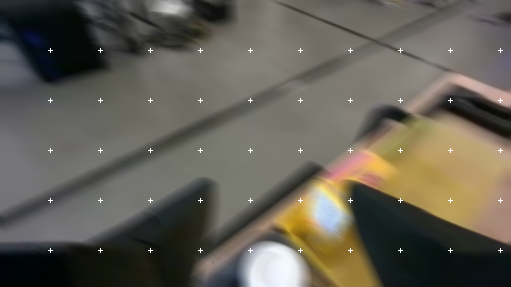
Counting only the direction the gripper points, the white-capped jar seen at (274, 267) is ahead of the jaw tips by 2.0 inches.
